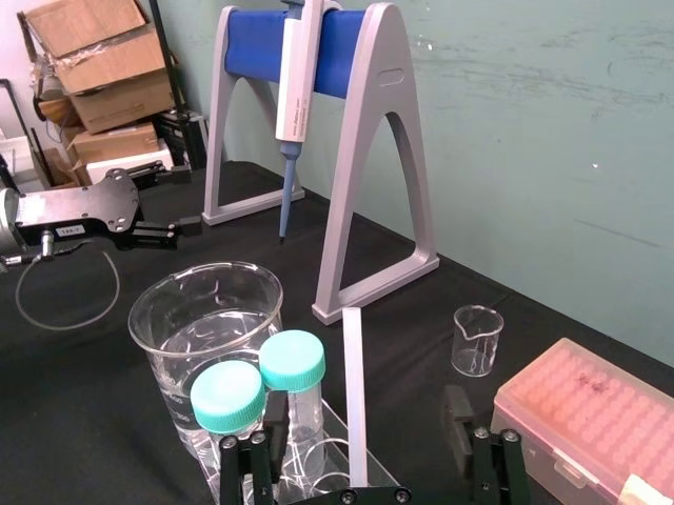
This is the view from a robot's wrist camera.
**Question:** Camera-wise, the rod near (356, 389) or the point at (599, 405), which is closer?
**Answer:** The rod near (356, 389) is nearer the lens.

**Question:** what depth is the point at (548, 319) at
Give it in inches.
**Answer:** Around 15.9 inches.

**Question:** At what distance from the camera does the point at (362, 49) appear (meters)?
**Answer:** Estimated at 0.316 meters.

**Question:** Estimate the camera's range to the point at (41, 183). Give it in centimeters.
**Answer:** It's roughly 113.0 centimeters from the lens.

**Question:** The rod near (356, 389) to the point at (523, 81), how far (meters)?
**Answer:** approx 0.608 meters

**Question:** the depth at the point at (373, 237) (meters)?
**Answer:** 0.556 meters or so.

